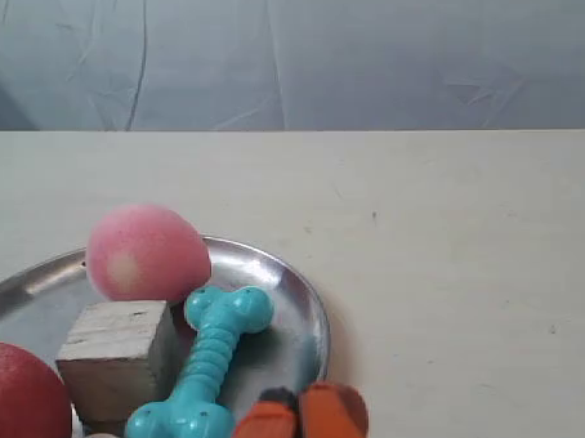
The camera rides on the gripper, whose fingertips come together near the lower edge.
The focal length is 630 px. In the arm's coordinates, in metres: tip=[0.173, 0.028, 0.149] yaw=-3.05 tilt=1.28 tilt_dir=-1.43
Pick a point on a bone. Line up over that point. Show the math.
Bone: pixel (202, 371)
Going straight down, the gripper lands: below the image
Gap right in the image ≈ -0.071 m
Gap up in the image ≈ 0.168 m
Image right, in the arm's axes = (cos(yaw), sin(yaw)) = (cos(-3.05), sin(-3.05)) = (-0.996, -0.091)
Image up, in the arm's axes = (-sin(yaw), cos(yaw)) = (0.091, -0.996)
Move = gap right · image right + gap up · image up = -0.071 · (-0.996, -0.091) + 0.168 · (0.091, -0.996) = (0.086, -0.161) m
New position = tip + move = (0.173, 0.028) + (0.086, -0.161) = (0.259, -0.133) m
Length of the move = √(0.086² + (-0.161)²) = 0.183 m
Lined up before the move (within 0.02 m)? 0.183 ≥ 0.02, so no
